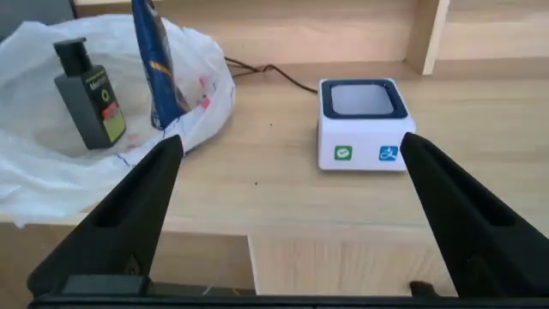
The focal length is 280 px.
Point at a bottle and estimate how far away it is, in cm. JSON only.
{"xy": [90, 99], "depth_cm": 35.1}
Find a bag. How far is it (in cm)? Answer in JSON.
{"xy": [34, 172], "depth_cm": 30.4}
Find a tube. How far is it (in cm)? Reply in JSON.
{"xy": [159, 69], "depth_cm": 31.2}
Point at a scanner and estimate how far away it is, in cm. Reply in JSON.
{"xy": [364, 124], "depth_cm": 29.1}
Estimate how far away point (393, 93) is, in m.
0.333
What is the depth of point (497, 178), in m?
0.319
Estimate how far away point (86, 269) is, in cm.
6.3
